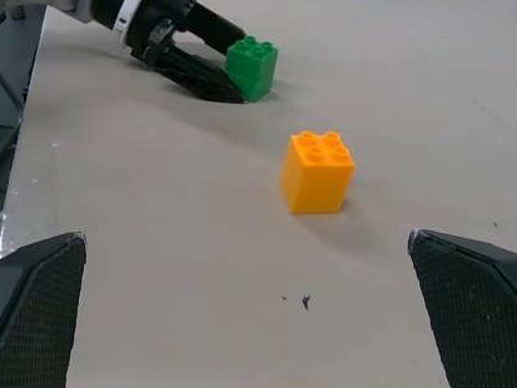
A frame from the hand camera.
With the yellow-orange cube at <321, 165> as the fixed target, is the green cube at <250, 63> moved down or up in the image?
down
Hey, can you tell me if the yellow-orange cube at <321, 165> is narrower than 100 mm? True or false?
true
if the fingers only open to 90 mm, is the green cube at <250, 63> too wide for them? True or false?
false
